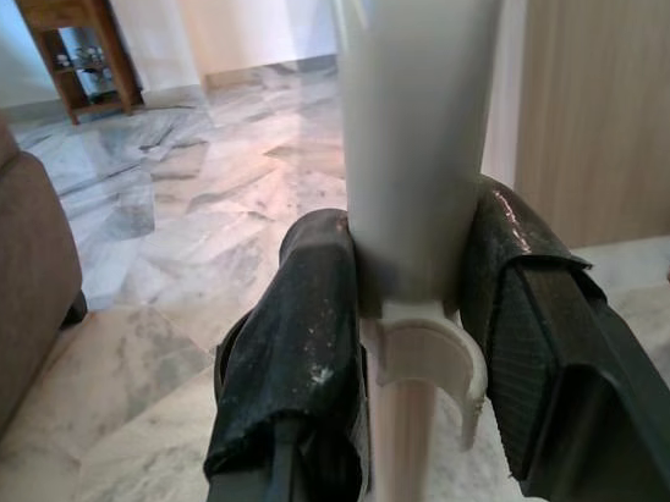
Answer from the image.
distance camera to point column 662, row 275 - 115 centimeters
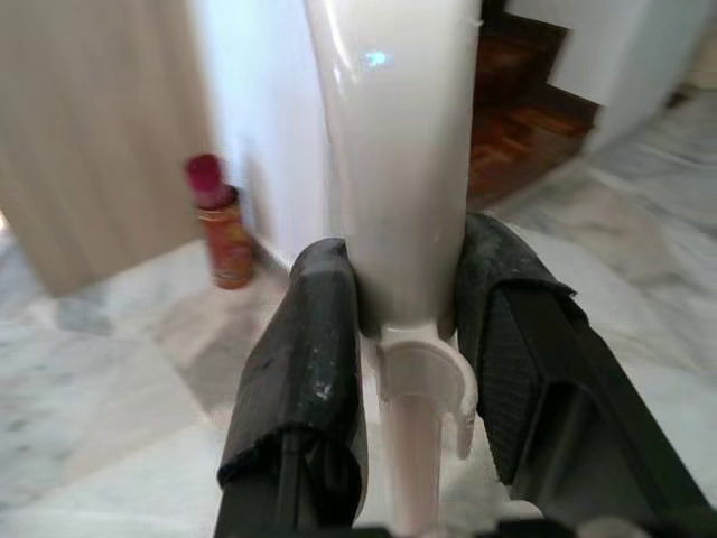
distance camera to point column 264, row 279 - 115 centimeters
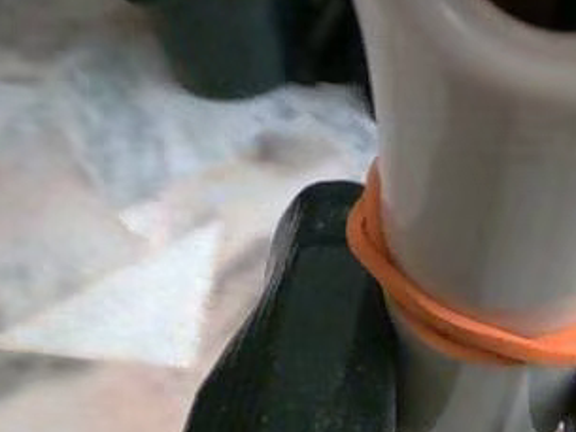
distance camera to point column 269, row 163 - 106 centimeters
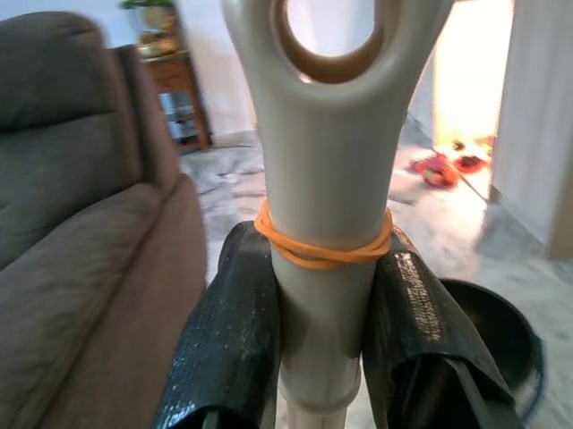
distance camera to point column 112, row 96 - 88 centimeters
